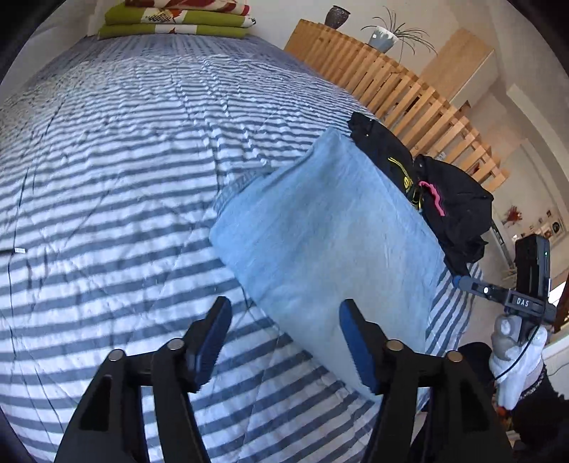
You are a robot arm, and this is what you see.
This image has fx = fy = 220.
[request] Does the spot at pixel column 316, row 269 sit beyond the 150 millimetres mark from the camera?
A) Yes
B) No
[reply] A)
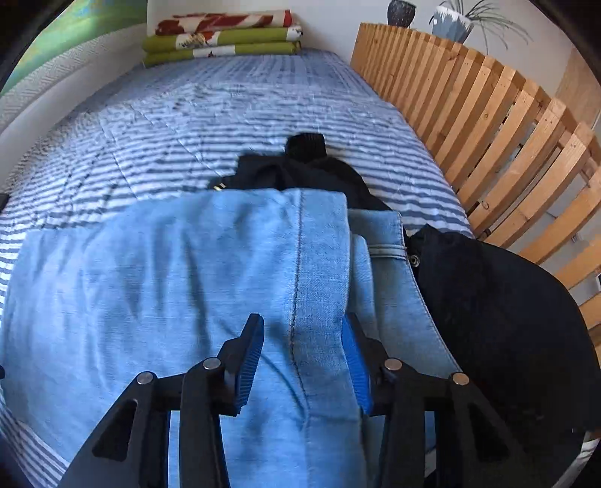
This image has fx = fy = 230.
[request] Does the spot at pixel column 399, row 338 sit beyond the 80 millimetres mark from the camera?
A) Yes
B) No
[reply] A)
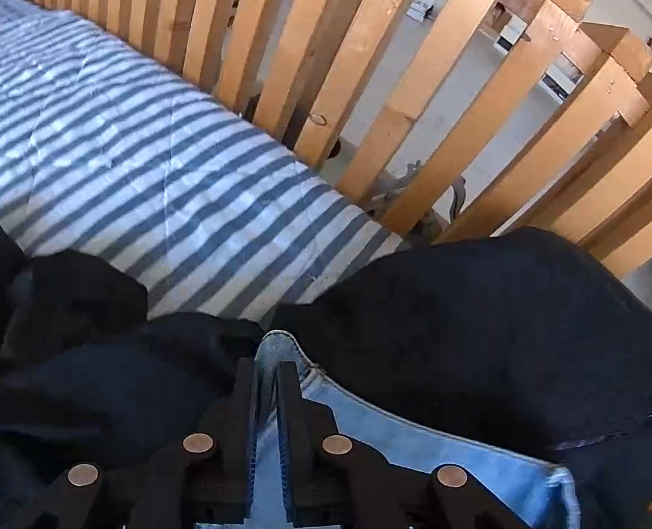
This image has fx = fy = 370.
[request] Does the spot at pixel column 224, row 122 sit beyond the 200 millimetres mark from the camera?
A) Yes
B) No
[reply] A)
